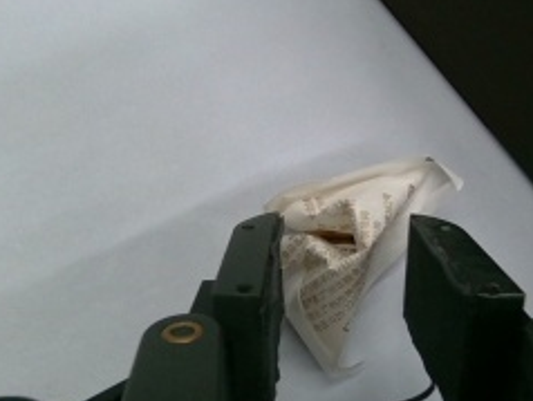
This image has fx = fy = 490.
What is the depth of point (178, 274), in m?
0.118
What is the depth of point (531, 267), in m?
0.131
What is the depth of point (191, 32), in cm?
13.8
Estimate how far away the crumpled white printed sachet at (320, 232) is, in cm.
10.6
